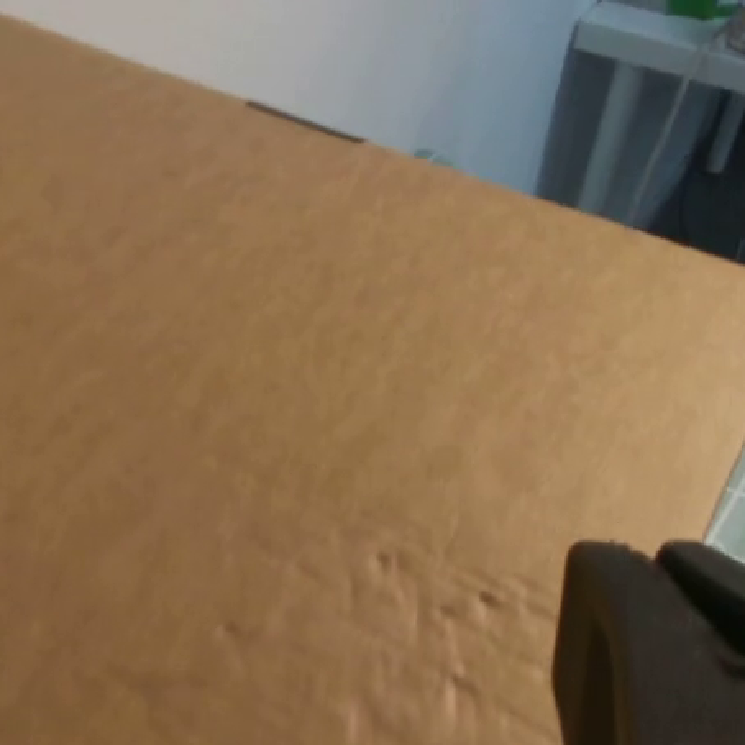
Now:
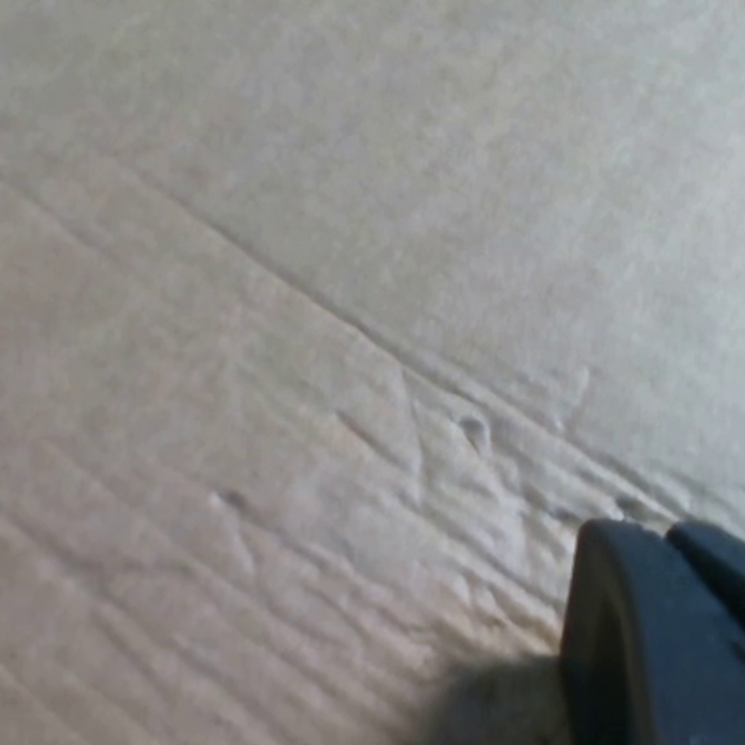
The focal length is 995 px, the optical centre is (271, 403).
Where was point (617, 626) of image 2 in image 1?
on the gripper
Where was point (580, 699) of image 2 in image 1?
on the gripper
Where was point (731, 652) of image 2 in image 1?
on the gripper
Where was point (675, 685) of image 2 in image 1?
on the gripper
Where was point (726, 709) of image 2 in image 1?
on the gripper
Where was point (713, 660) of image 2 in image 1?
on the gripper
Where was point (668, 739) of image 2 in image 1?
on the gripper
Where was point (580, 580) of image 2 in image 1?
on the gripper
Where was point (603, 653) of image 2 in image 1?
on the gripper
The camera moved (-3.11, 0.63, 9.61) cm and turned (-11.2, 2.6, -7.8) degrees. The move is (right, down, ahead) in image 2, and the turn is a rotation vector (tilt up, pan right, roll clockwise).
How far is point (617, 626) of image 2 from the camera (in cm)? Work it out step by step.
In image 1: it moves with the camera, so can't triangulate
Estimated depth ≈ 9.7 cm
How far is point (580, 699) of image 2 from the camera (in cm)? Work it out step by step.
In image 1: it moves with the camera, so can't triangulate
Estimated depth ≈ 10.9 cm
